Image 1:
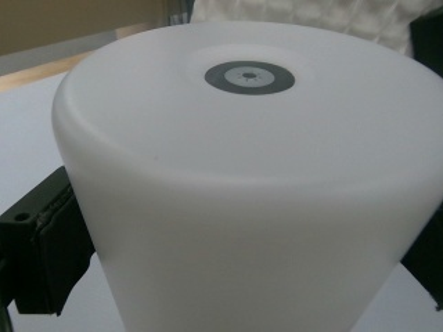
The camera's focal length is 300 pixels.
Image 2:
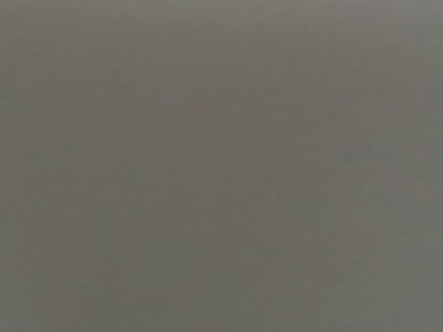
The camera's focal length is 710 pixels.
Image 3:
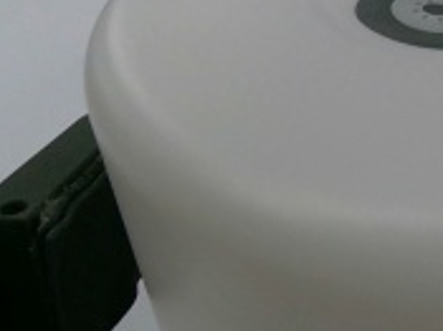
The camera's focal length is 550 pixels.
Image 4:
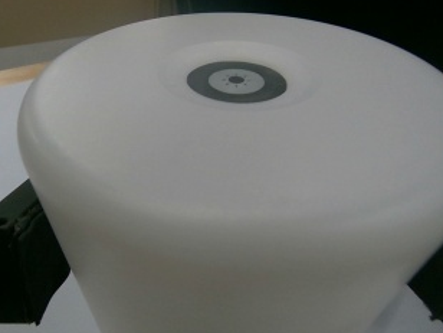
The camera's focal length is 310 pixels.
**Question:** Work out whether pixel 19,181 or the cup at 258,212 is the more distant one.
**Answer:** pixel 19,181

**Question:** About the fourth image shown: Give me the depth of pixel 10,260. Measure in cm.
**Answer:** 6.3

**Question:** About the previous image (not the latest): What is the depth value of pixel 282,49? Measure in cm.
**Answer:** 5.8

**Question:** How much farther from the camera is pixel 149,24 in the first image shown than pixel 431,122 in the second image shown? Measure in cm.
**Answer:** 174.3

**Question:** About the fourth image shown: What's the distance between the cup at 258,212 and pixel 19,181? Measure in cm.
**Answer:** 22.7

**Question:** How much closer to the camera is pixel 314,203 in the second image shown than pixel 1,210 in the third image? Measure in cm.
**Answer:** 2.3

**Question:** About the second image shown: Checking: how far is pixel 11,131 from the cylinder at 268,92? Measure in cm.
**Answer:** 1.8

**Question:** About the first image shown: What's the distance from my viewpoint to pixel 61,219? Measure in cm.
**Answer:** 6.7

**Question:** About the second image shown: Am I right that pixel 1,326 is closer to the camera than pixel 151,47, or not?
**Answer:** No

